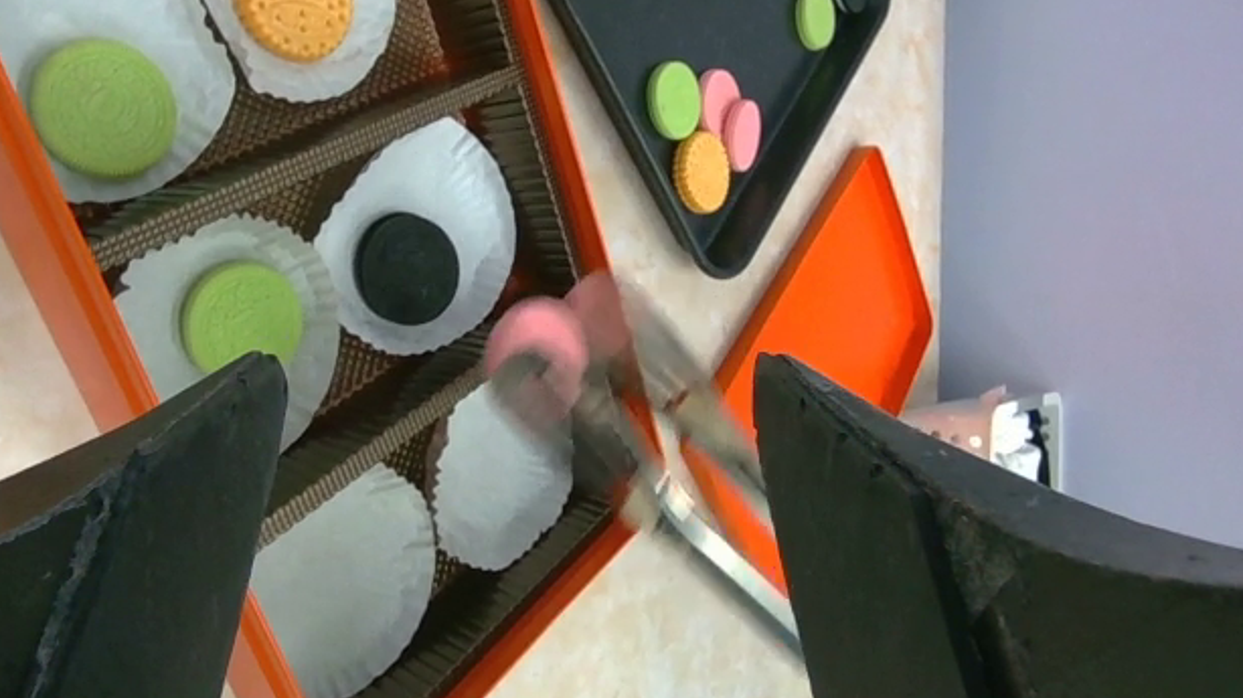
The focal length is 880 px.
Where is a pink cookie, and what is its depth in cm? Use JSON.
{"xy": [741, 128], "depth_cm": 54.5}
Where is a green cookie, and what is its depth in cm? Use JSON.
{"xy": [104, 108], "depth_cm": 27.6}
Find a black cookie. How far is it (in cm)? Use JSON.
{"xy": [407, 257], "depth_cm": 36.1}
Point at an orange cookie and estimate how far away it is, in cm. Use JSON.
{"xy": [294, 7], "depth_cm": 32.2}
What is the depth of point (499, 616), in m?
0.364
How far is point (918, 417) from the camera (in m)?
0.740
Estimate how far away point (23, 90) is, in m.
0.263
